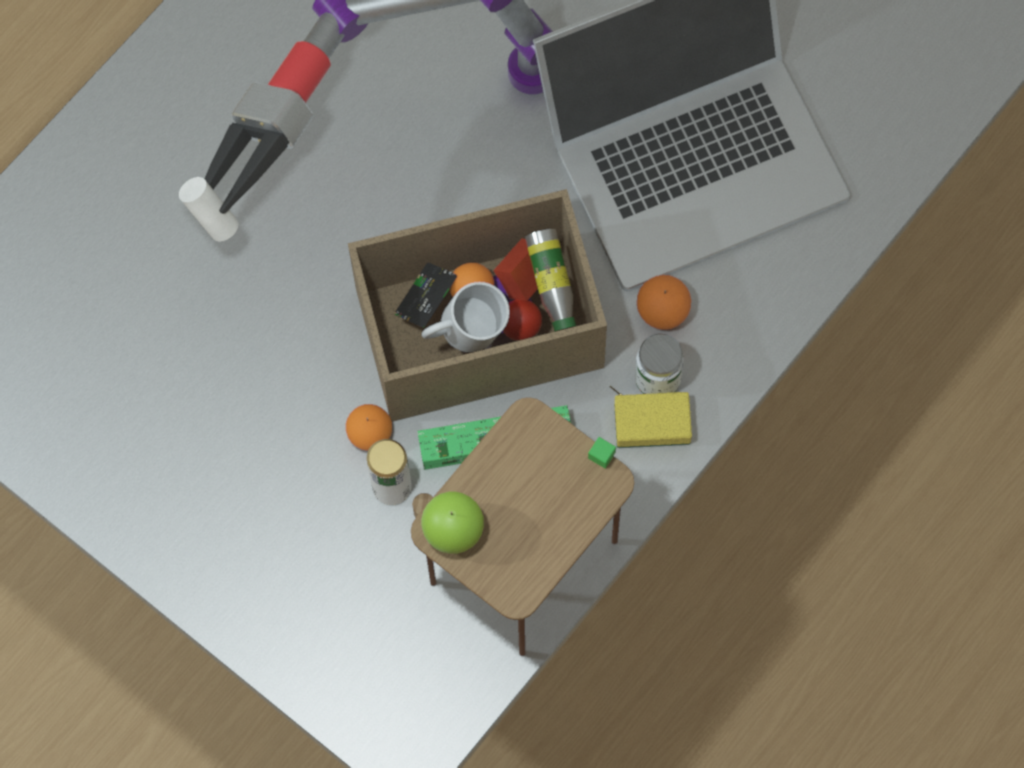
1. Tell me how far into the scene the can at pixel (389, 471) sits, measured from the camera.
Depth: 3.6 m.
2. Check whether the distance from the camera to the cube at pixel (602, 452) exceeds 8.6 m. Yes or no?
no
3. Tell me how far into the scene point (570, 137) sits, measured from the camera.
3.9 m or so.
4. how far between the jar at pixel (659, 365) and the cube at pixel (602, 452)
Around 0.3 m, point to point.
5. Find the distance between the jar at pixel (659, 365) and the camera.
That's 3.7 m.
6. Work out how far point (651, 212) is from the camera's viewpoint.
3.9 m or so.
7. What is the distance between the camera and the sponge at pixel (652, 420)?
Roughly 3.8 m from the viewpoint.
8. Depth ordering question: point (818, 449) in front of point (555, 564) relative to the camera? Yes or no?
no
